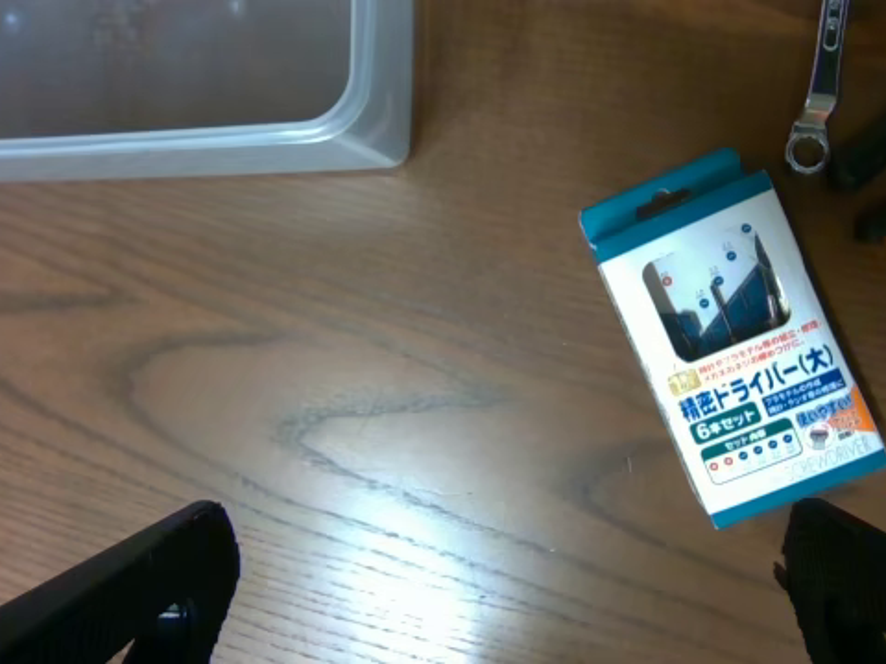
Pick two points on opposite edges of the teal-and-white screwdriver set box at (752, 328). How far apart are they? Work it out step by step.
Physical span ~ 7.4 cm
Edges: (646, 375), (817, 301)
Apparent span = sqrt((817 - 646)**2 + (375 - 301)**2) = 186 px
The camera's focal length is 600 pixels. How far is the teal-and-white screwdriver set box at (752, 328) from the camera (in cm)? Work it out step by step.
Depth = focal length * physical span / apparent span = 600 * 7.4 / 186 = 23.9 cm
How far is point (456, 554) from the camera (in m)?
0.287
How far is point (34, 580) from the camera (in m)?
0.315
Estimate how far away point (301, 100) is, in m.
0.285
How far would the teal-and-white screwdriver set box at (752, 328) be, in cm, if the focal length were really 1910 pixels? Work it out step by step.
Depth = focal length * physical span / apparent span = 1910 * 7.4 / 186 = 76.0 cm
